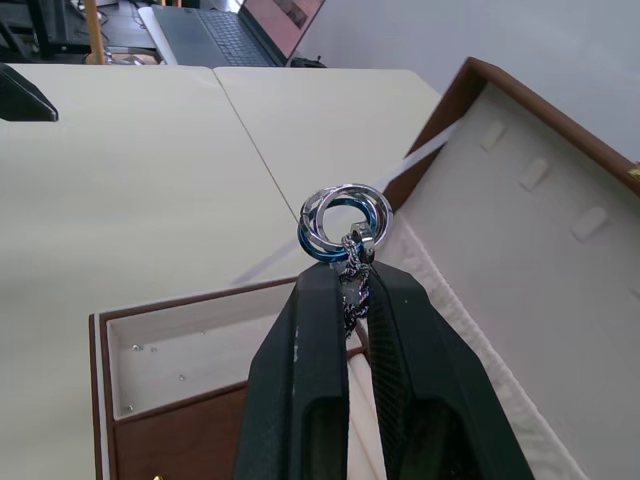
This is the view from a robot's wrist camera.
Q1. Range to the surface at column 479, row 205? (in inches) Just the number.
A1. 9

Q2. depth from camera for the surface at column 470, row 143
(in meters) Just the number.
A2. 0.23

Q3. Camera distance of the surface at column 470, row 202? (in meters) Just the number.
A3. 0.23

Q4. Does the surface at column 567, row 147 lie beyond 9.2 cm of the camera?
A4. Yes

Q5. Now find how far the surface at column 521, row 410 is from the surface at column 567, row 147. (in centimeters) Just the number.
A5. 13

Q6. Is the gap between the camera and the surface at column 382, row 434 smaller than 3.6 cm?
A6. No

